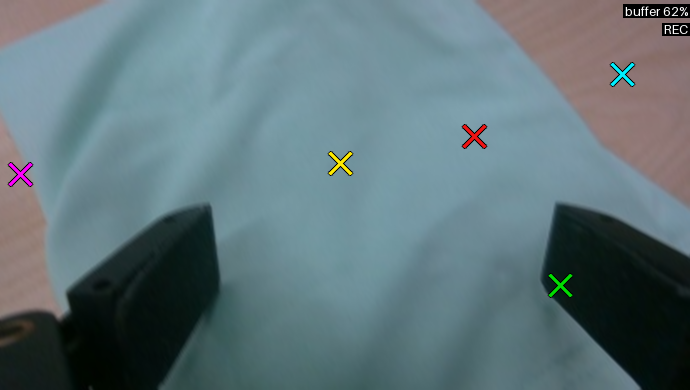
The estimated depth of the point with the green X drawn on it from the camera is nine centimetres.
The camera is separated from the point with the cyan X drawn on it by fifteen centimetres.
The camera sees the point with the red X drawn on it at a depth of fourteen centimetres.
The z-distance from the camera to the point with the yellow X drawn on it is thirteen centimetres.
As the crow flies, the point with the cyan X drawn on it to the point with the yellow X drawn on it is twelve centimetres.
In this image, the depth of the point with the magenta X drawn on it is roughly twelve centimetres.
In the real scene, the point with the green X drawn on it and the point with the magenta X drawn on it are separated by seventeen centimetres, point to point.
